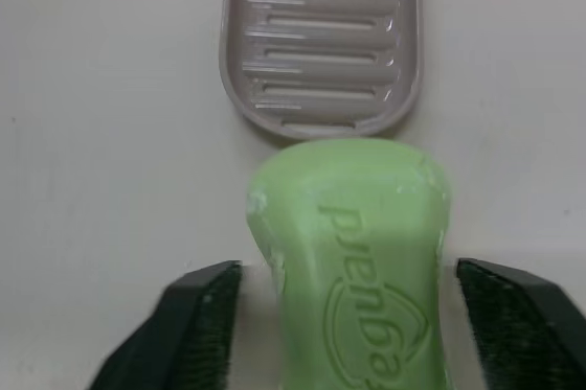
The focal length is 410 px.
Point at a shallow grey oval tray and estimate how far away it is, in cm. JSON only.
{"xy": [317, 65], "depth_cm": 11.1}
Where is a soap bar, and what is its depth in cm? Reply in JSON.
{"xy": [347, 214], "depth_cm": 8.4}
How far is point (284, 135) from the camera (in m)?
0.106
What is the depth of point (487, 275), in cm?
8.5
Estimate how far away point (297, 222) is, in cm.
8.4
